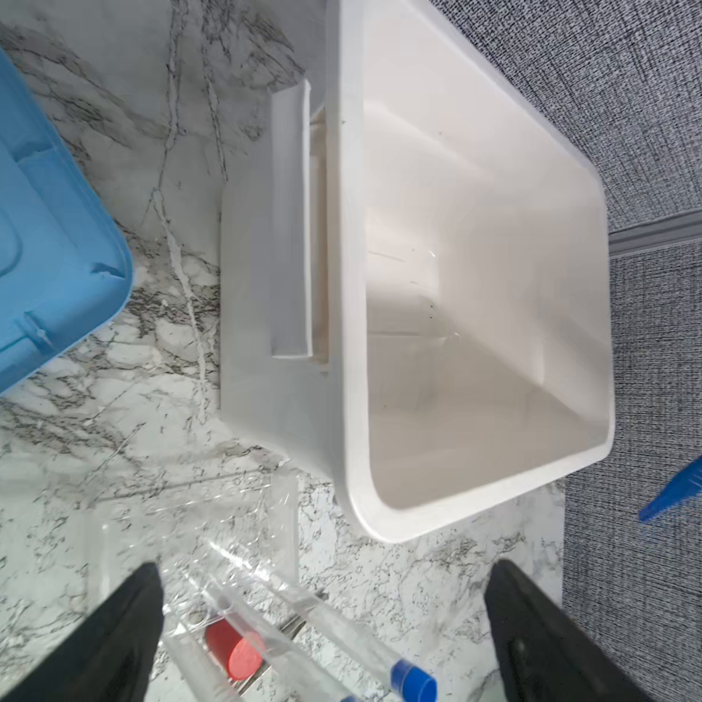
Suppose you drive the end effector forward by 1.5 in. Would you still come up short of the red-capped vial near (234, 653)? yep
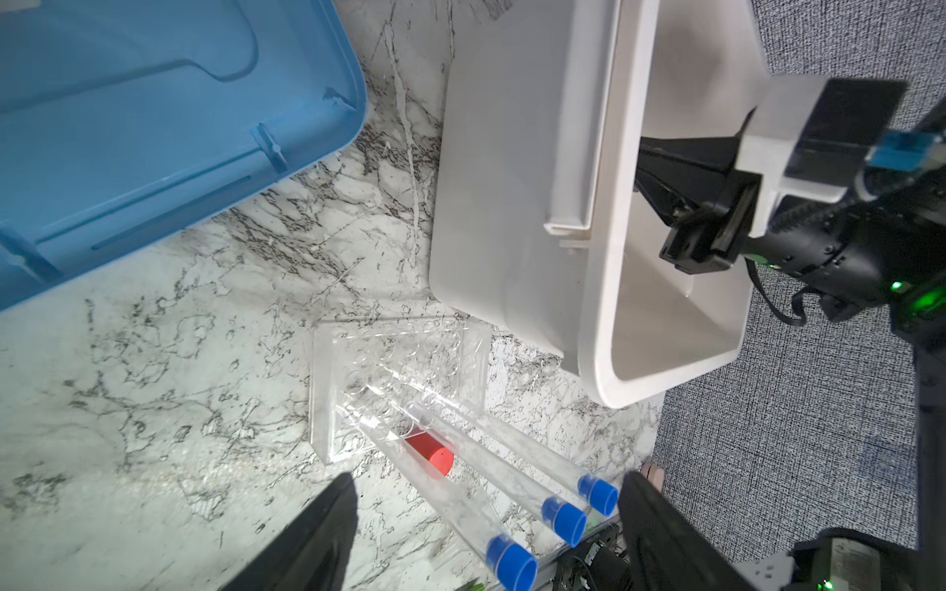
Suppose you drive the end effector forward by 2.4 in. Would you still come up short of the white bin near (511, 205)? yep
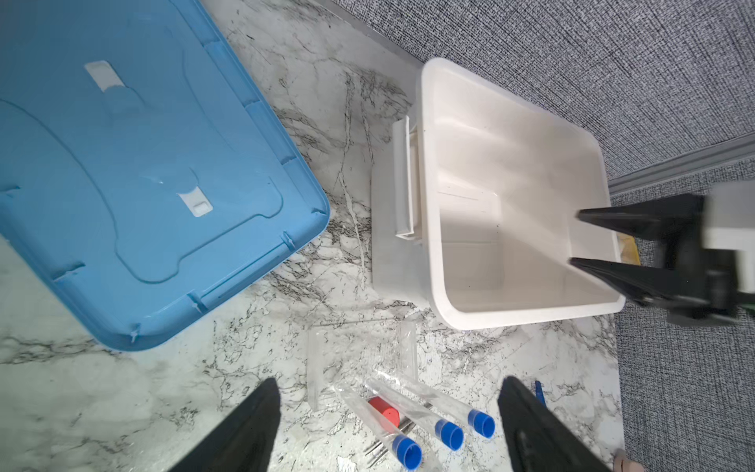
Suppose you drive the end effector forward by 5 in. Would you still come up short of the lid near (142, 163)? yep
